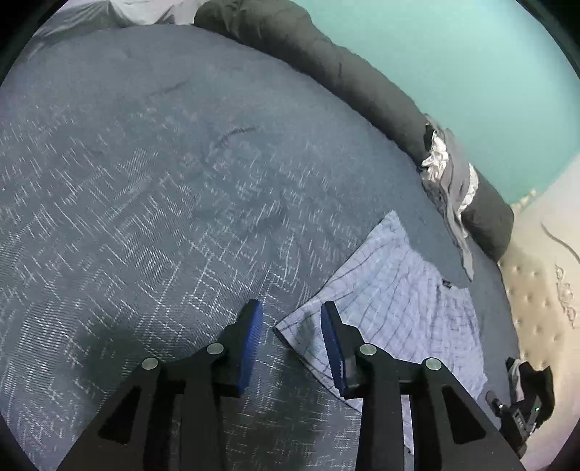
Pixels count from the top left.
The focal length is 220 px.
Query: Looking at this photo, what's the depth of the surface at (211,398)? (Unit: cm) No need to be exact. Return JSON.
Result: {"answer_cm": 5}
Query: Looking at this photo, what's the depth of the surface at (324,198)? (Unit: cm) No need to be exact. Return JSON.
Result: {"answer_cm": 23}
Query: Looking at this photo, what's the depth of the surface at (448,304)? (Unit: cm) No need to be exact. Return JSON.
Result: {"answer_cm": 29}
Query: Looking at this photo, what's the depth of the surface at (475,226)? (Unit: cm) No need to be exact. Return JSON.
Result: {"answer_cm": 79}
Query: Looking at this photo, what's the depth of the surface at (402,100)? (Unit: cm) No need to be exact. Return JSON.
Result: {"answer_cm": 61}
